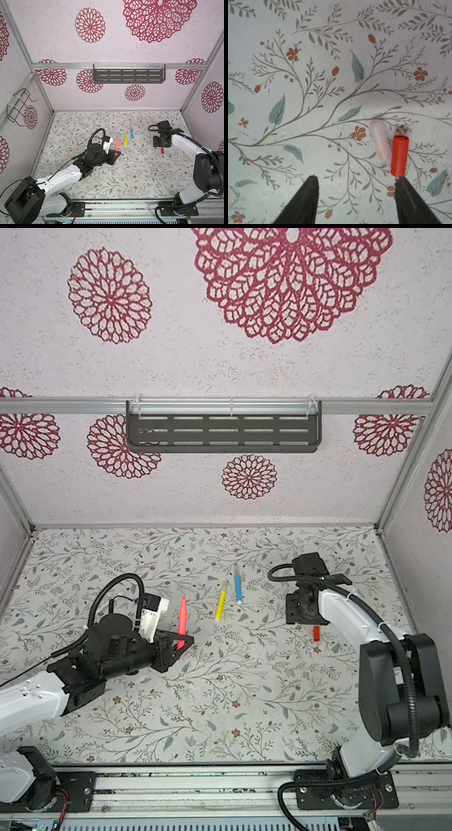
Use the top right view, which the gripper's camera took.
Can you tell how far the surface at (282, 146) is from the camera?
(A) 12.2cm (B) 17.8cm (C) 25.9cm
(B) 17.8cm
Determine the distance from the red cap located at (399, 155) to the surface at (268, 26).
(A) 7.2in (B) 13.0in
(A) 7.2in
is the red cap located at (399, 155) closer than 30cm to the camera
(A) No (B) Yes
(B) Yes
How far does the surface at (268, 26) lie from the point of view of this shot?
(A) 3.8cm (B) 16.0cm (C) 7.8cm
(B) 16.0cm
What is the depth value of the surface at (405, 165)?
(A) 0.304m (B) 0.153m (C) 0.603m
(B) 0.153m
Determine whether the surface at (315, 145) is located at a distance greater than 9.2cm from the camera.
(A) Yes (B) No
(A) Yes
